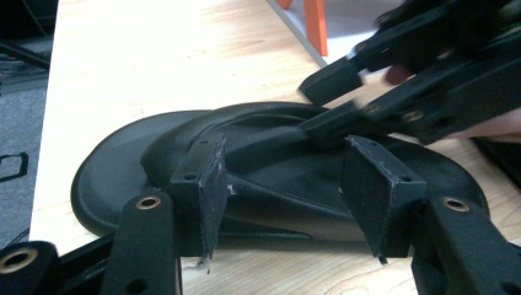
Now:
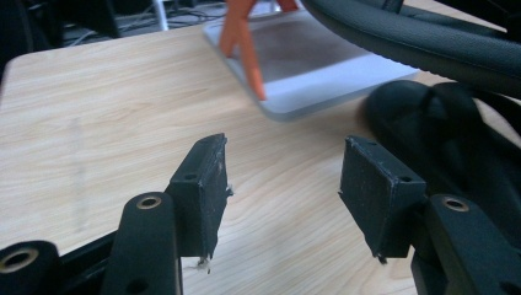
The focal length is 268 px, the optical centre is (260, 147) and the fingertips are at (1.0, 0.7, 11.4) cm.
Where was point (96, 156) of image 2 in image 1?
[154, 99]
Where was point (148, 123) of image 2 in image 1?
[204, 70]
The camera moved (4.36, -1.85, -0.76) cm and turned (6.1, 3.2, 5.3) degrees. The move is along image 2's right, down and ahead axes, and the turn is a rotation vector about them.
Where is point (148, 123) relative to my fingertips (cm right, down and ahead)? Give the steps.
Same point in image 1: (204, 70)
Lens distortion: small
With the camera's turn undone = (204, 70) rotated by (-6.1, -3.2, -5.3) degrees = (184, 105)
Shift in x = 184 - 148 = 36 px
Pixels from centre = 184 - 260 = -76 px
Depth = (focal length · move right - pixels from centre · move ahead) / shift = (268 · 4.36 - (-76) · (-0.76)) / 36 = (1168.48 - 57.76) / 36 = 1110.72 / 36 = 30.9 cm
Right of the camera = (x - centre x) · depth / focal length = (148 - 260) · 30.9 / 268 = -12.9 cm
Down from the camera = (y - centre y) · depth / focal length = (123 - 147) · 30.9 / 268 = -2.8 cm
Offset = (right, down, depth) - fingertips = (-12.9, -2.8, 30.9) - (1.0, 0.7, 11.4) = (-13.9, -3.5, 19.5) cm
If I closed now, would that point be between the fingertips? no
